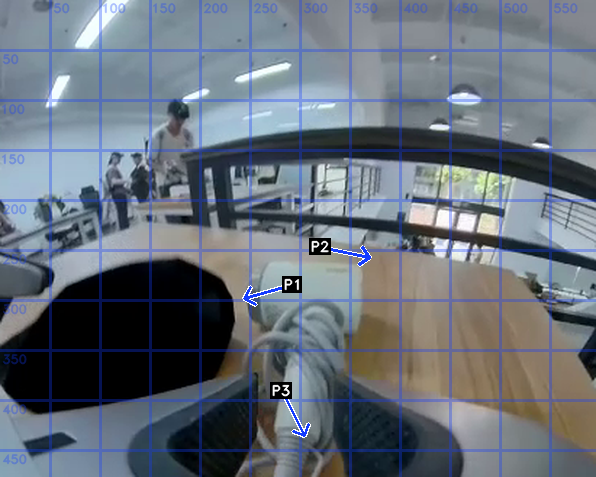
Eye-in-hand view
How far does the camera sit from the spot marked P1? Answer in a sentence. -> The scene depth at the spot marked P1 is 294 millimeters.
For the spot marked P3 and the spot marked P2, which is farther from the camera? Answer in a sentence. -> Between the spot marked P3 and the spot marked P2, the one lying at greater depth is the spot marked P2.
